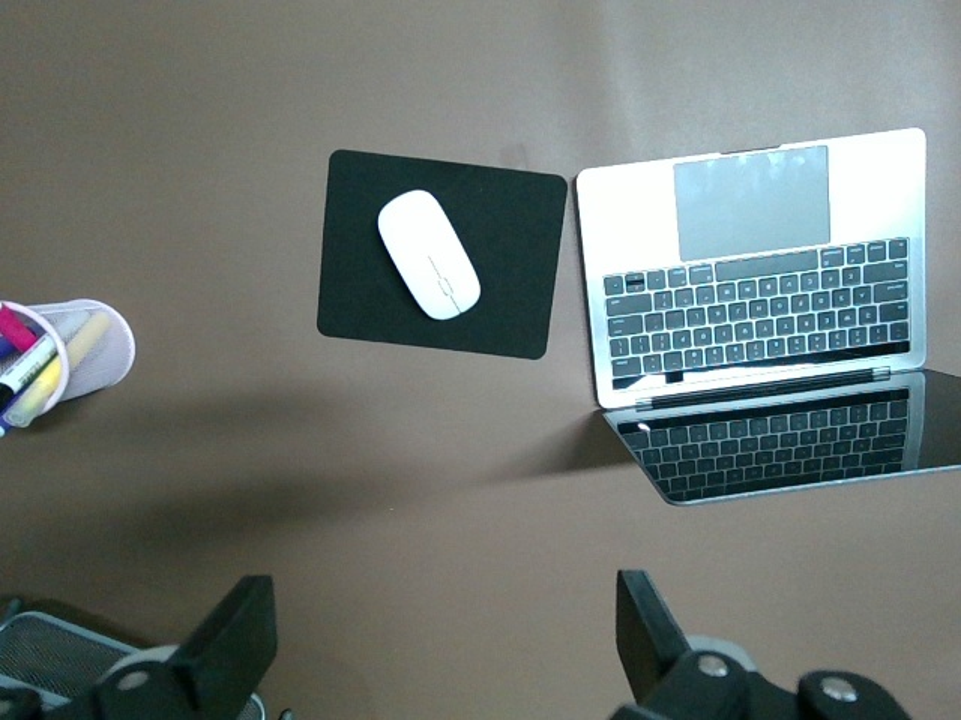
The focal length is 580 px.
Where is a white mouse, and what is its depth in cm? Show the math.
Pixel: (418, 236)
Opposite edges: (399, 197), (458, 314)
Apparent span = √((458 - 399)² + (314 - 197)²) = 131 px
Actual span ≈ 11.0 cm
Depth = focal length · actual span / apparent span = 580 · 11.0 / 131 = 48.7 cm
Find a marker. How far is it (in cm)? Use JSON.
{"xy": [24, 408], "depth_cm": 40.3}
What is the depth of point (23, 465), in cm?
53.8
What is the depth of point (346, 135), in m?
0.495
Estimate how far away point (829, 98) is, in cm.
49.3
